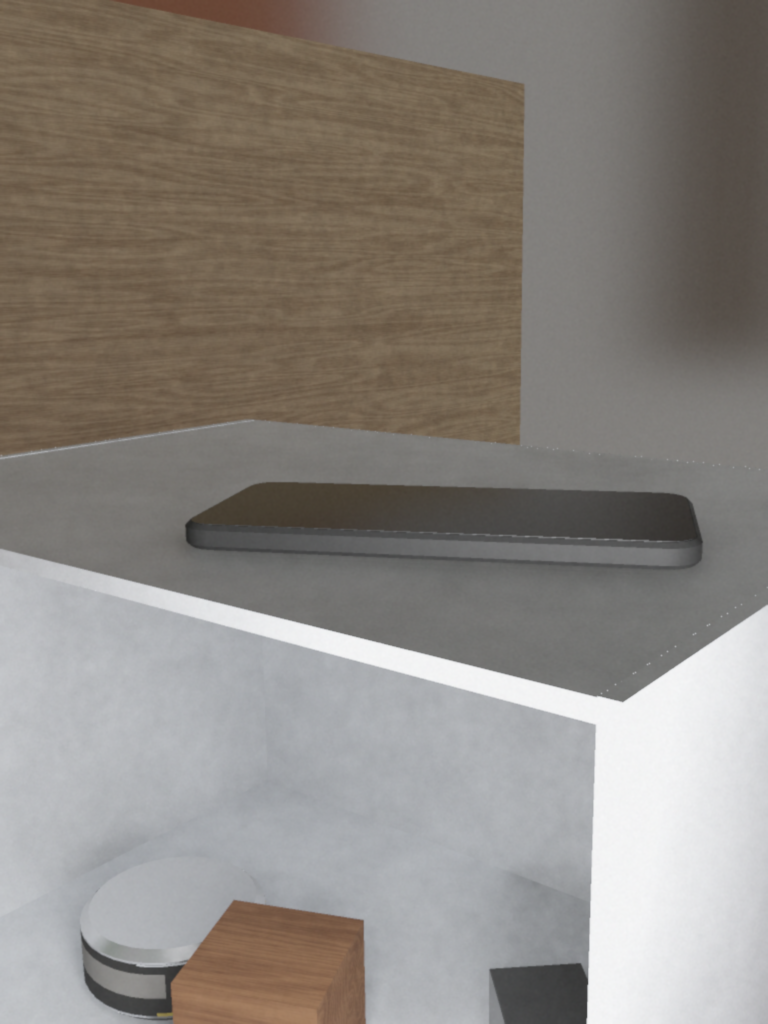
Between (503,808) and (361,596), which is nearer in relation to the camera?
(361,596)

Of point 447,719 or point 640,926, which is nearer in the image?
point 640,926

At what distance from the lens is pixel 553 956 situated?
1.689 ft

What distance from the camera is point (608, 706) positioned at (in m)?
0.213

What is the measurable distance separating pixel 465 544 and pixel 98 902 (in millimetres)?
297

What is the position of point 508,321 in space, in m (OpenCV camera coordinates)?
(0.645, -0.988, 5.599)

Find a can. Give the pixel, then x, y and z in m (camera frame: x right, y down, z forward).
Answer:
(155, 928), at (-0.102, 0.186, 0.482)

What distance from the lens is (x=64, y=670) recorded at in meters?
0.566

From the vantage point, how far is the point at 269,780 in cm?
70.0

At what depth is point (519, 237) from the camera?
5571mm

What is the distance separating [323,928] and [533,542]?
0.216m

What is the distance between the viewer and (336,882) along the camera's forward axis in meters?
0.581

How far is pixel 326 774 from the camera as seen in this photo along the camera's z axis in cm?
66.6

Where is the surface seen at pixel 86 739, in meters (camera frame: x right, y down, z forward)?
(-0.160, 0.123, 0.583)

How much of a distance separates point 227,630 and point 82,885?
0.537 ft

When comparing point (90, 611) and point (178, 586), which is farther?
point (90, 611)

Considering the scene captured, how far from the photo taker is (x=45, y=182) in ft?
11.958

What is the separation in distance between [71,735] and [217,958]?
19.1 cm
